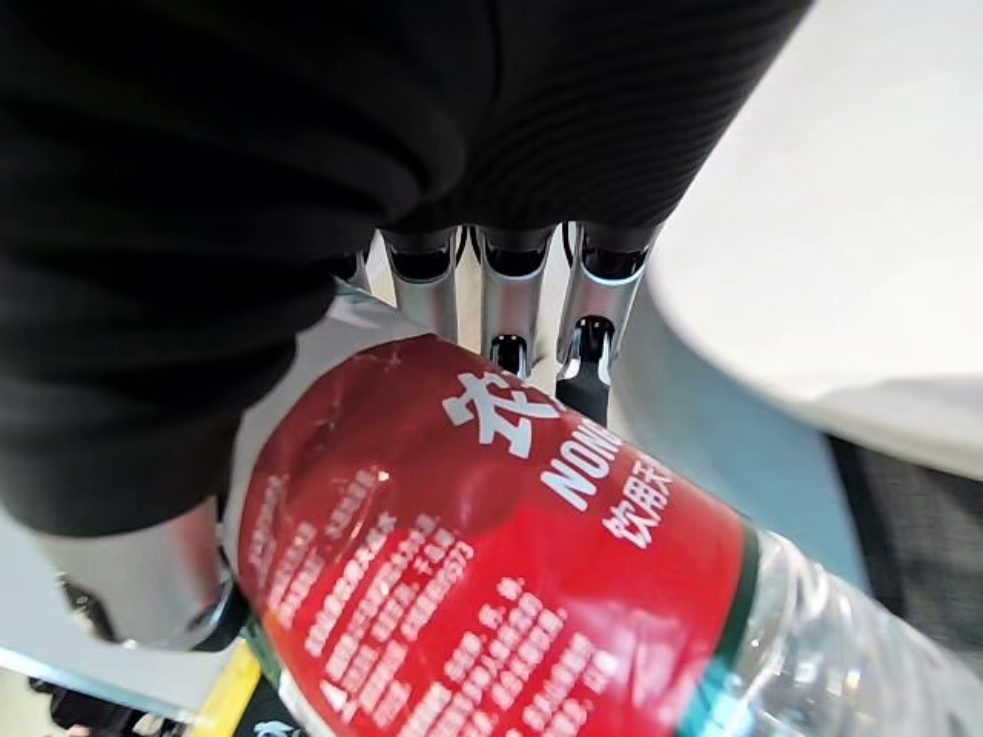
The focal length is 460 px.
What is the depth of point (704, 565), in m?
0.07
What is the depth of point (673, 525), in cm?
8.0
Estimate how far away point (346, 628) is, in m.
0.07
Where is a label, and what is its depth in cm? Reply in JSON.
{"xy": [469, 567], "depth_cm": 7.0}
